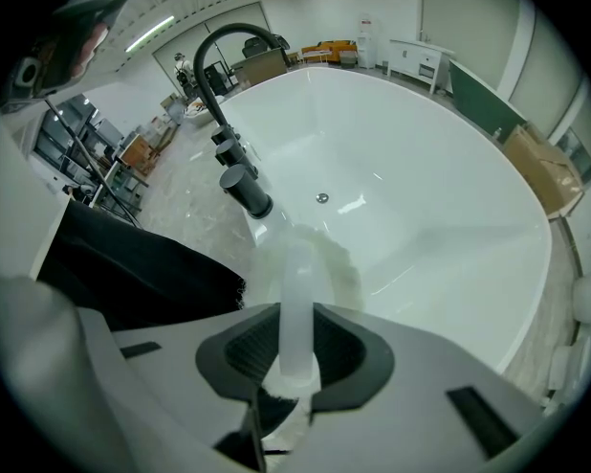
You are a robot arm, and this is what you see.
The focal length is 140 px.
Tell me if the point at (190, 230) is farther away than the point at (353, 152). (Y/N) Answer: Y
From the camera's point of view, is the point at (422, 152) or the point at (205, 177) farther away? Answer: The point at (205, 177) lies farther out.
closer one? the point at (187, 240) / the point at (380, 314) Answer: Closer: the point at (380, 314)
Tell me if the point at (346, 203) is nearer to the camera than 40 cm. (Y/N) Answer: N
